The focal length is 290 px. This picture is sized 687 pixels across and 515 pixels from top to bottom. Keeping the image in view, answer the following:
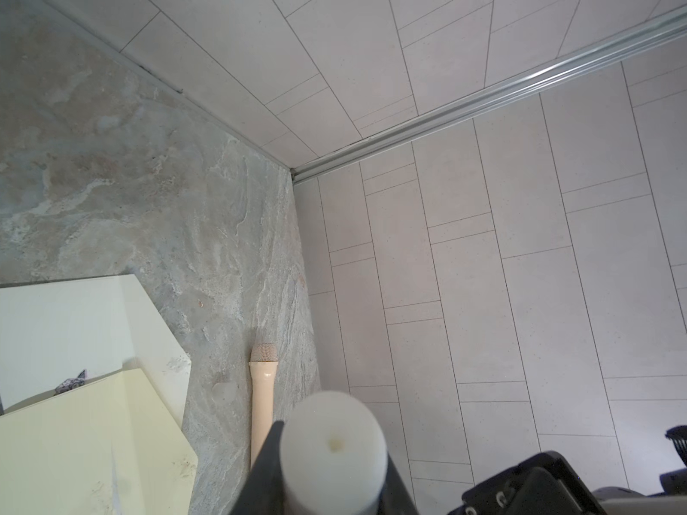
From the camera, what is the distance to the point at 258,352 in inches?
18.03

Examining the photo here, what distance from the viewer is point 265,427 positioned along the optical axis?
0.435 meters

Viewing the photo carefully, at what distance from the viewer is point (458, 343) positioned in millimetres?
658

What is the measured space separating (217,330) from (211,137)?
12.31 inches

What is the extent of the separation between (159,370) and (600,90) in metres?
0.857

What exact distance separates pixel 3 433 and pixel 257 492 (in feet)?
0.973

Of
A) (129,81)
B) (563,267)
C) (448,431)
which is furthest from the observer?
(448,431)

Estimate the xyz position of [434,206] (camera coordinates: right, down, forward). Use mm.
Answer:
(206, -107, 696)

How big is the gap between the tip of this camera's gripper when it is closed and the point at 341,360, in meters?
0.685

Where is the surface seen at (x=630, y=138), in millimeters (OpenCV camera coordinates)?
(514, -199, 587)

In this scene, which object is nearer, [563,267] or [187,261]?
[187,261]

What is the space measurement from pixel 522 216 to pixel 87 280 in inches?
28.83

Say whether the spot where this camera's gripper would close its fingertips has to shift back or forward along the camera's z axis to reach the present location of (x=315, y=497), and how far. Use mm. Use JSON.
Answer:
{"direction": "back", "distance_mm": 36}

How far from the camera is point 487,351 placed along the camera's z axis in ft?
2.096

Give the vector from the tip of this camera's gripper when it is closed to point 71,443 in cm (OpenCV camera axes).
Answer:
(-24.0, 10.2, 14.1)

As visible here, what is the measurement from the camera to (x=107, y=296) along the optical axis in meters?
0.289

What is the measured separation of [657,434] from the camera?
1.779 ft

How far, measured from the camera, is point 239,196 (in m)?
0.537

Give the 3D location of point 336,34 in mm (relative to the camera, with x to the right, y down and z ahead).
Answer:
(-14, -310, 450)

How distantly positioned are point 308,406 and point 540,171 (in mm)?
720

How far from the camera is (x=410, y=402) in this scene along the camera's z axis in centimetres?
68.1

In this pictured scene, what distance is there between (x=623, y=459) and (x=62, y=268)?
900mm

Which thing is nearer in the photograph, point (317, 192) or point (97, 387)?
point (97, 387)

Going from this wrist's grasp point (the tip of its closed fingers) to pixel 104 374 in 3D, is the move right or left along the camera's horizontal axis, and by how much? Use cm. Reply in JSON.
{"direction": "left", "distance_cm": 24.0}

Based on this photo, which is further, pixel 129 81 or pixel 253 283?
pixel 253 283

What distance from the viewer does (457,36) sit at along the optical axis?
1.645 ft

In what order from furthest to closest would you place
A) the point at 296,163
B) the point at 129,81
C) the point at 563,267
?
the point at 296,163 > the point at 563,267 > the point at 129,81
